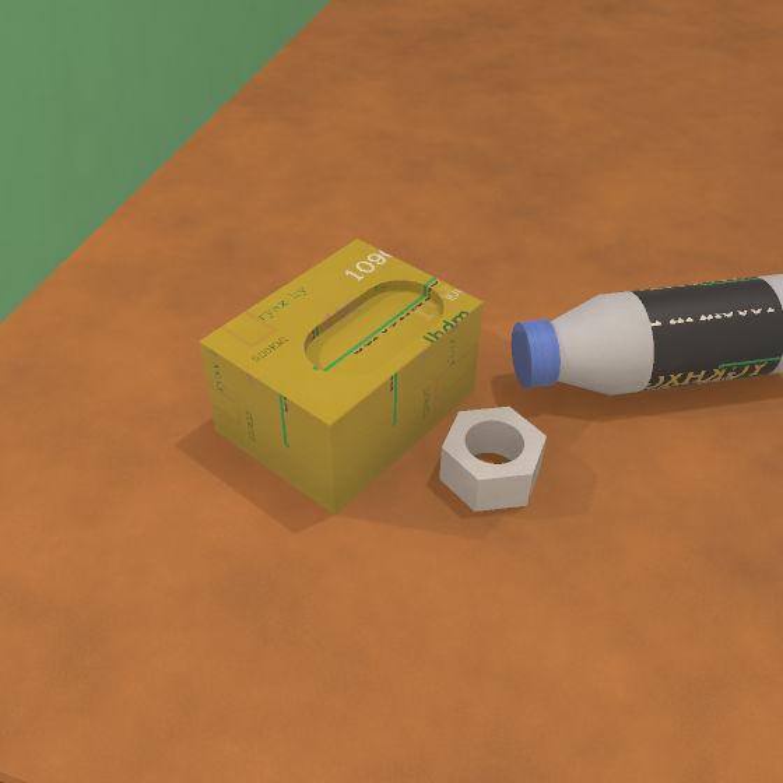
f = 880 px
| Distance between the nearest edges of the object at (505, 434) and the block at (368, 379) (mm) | 14 |
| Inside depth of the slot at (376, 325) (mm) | 5 |
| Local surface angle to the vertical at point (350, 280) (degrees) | 90 |
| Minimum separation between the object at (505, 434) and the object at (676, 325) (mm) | 19 |
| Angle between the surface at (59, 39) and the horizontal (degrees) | 90 |
